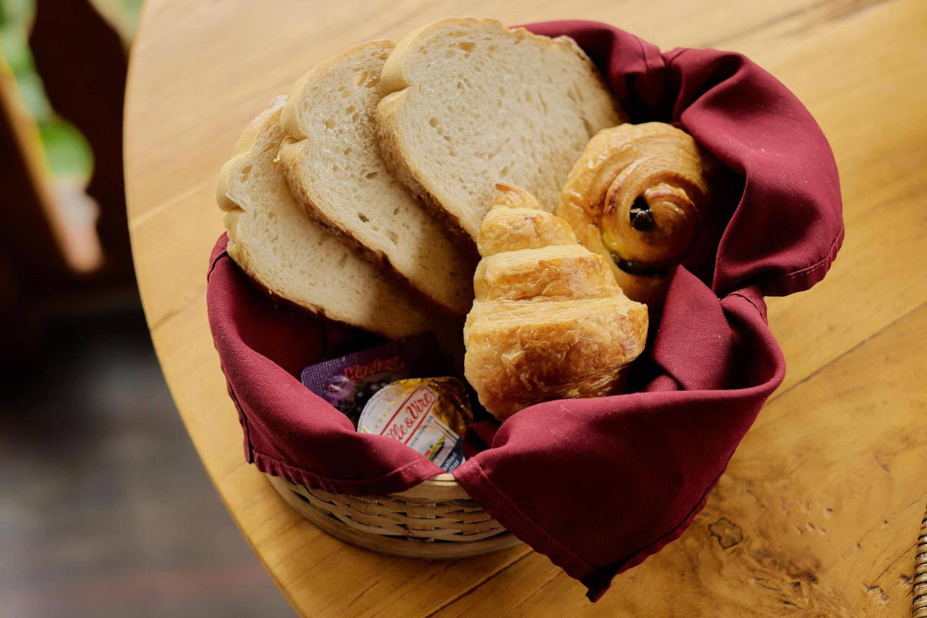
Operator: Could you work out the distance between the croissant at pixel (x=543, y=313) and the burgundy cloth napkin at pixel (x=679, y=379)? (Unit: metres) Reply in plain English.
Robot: Straight-line distance, the croissant at pixel (x=543, y=313) to the burgundy cloth napkin at pixel (x=679, y=379): 0.058m.
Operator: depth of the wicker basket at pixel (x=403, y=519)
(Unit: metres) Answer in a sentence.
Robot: Measured from the camera, the wicker basket at pixel (x=403, y=519) is 0.460m away.
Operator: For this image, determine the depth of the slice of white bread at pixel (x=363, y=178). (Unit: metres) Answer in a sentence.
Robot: The camera's distance to the slice of white bread at pixel (x=363, y=178) comes out to 0.562m.
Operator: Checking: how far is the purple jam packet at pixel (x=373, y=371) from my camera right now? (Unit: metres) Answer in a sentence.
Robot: The distance between the lens and the purple jam packet at pixel (x=373, y=371) is 0.533m.
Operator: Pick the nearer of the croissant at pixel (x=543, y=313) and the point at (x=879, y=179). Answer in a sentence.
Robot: Of the point at (x=879, y=179) and the croissant at pixel (x=543, y=313), the one nearer the lens is the croissant at pixel (x=543, y=313).
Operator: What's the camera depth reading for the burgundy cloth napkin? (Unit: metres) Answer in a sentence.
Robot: From where the picture was taken, the burgundy cloth napkin is about 0.468m away.
